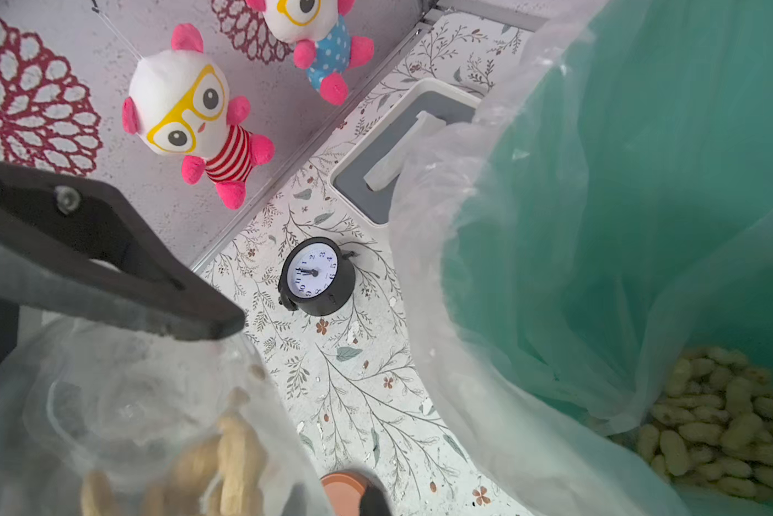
(1) Before I do anything, I need to know how wide the black alarm clock is.
A) 96 mm B) 54 mm
Solution: A) 96 mm
(2) The black alarm clock and the brown lid: which of them is farther from the lens?
A) the black alarm clock B) the brown lid
Solution: A) the black alarm clock
